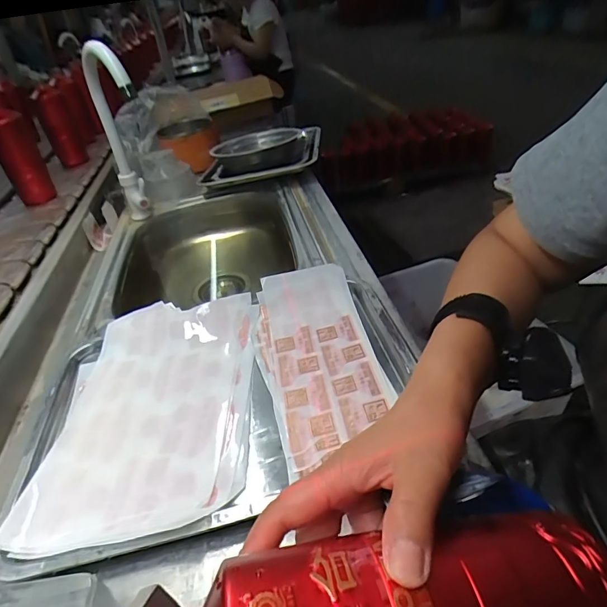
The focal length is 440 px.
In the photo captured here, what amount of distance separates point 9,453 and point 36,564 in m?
0.206

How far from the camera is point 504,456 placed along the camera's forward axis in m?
0.431

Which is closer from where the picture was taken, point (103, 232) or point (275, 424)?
point (275, 424)

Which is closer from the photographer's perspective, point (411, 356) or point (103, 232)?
point (411, 356)

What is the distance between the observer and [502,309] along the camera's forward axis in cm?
32.5

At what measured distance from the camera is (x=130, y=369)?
19.91 inches

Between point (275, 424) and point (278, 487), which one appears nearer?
point (278, 487)

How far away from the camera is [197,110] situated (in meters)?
1.132

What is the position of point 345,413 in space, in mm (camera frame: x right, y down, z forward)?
(39, 102, 404)

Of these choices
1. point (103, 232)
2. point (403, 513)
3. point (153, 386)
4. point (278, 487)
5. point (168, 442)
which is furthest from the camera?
point (103, 232)

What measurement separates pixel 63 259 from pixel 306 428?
0.555 m

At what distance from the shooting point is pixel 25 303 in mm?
614

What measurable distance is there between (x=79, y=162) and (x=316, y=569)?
1.280 meters

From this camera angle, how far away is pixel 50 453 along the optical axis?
41.6cm

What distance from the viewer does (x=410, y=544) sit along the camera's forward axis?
0.183 metres

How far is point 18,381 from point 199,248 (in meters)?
0.385

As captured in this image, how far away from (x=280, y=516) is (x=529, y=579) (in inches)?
4.74

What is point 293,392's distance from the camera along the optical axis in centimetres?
43.7

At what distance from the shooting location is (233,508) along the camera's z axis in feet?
1.102

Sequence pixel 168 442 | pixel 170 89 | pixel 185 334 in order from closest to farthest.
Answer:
pixel 168 442
pixel 185 334
pixel 170 89

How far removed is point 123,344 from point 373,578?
42.9cm

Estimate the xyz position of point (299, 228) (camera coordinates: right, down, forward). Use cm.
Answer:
(-0.7, -12.2, 71.3)

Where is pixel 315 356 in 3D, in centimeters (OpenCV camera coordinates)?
(1.3, 5.7, 47.2)
